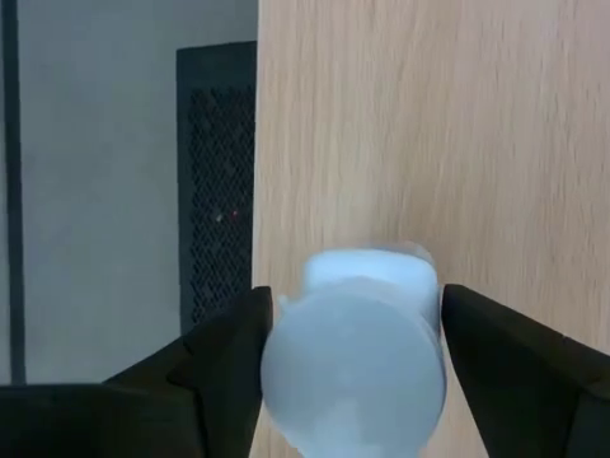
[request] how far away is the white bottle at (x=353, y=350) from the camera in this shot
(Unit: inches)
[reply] The white bottle at (x=353, y=350) sits about 3.2 inches away.
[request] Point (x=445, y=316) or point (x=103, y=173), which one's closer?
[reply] It looks like point (x=445, y=316) is nearer.
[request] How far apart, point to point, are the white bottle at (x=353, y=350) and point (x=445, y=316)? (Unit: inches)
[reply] It comes to 1.4 inches.
